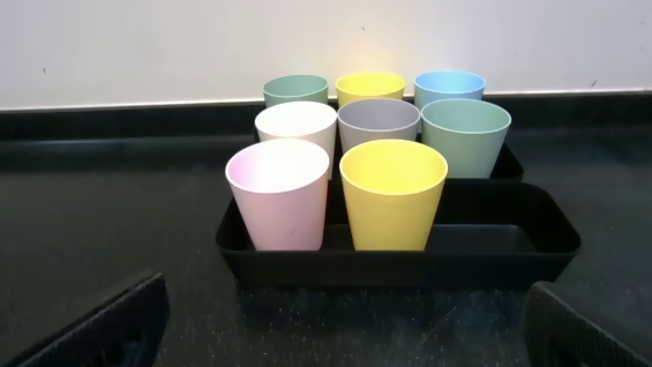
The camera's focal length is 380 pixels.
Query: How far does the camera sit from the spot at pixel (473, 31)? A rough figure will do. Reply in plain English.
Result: Roughly 17 inches.
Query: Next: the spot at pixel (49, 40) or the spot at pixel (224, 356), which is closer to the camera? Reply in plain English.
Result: The spot at pixel (224, 356), by the look of it.
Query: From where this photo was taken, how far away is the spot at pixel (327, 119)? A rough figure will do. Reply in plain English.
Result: Around 14 inches.
